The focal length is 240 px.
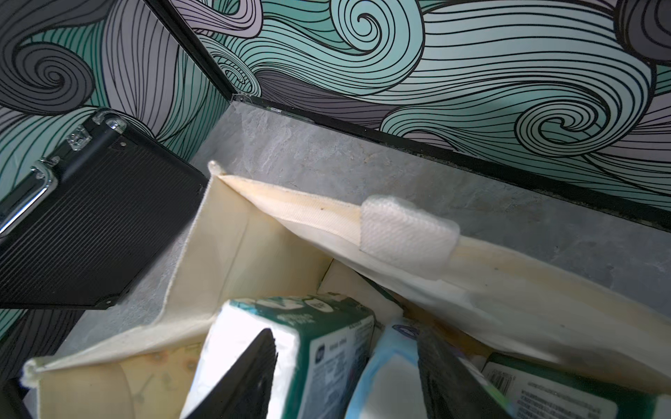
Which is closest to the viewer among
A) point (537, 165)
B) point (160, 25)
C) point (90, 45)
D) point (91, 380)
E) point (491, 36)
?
point (91, 380)

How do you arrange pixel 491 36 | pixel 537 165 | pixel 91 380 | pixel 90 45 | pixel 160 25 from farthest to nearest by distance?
pixel 160 25 > pixel 90 45 > pixel 537 165 > pixel 491 36 > pixel 91 380

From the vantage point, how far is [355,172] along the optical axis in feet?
1.530

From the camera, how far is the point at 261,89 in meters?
0.585

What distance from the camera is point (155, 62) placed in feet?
1.667

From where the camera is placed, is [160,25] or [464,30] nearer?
[464,30]

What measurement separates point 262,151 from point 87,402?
0.481m

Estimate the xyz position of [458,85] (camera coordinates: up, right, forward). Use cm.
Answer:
(16.8, 17.9, 33.7)

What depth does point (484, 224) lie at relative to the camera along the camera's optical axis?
377 millimetres

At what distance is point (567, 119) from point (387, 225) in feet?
1.211

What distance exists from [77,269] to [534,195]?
740mm

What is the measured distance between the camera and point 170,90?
0.546 meters

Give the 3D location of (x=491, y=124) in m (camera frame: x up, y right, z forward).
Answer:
(0.124, 0.244, 0.362)

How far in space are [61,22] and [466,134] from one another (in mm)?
681

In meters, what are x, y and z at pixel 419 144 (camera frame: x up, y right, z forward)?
(0.121, 0.168, 0.464)

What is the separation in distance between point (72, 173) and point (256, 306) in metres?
0.373

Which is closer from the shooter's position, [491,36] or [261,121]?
[491,36]

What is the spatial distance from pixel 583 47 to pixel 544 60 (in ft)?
0.105

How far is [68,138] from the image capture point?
329 millimetres

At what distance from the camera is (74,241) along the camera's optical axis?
0.361 meters

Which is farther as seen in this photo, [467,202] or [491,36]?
[467,202]

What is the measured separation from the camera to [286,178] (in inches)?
19.68

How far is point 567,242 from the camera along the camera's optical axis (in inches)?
13.39
